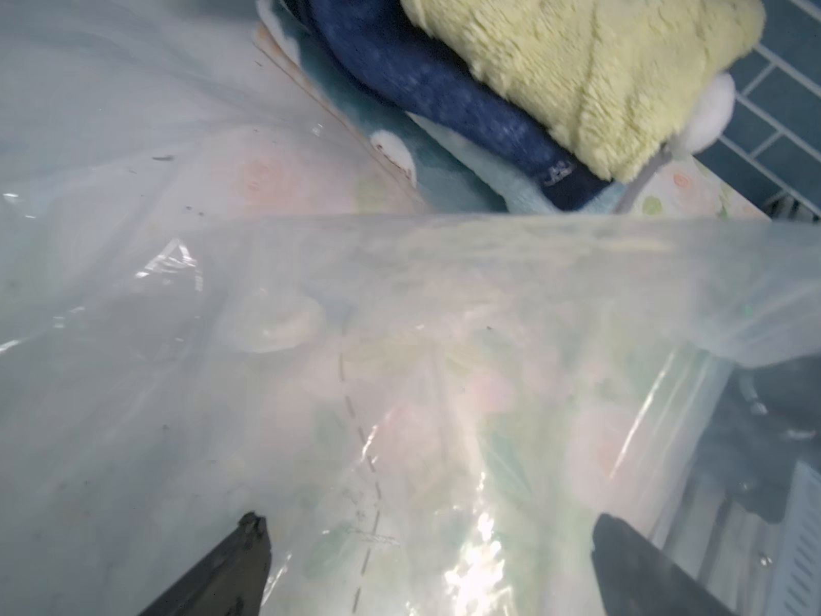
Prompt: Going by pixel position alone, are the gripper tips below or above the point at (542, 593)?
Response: Above.

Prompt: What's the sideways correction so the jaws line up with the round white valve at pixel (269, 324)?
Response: Left by 11.4 centimetres.

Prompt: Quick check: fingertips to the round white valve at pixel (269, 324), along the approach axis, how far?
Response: About 15.4 centimetres.

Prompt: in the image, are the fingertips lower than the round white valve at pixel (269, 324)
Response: Yes.

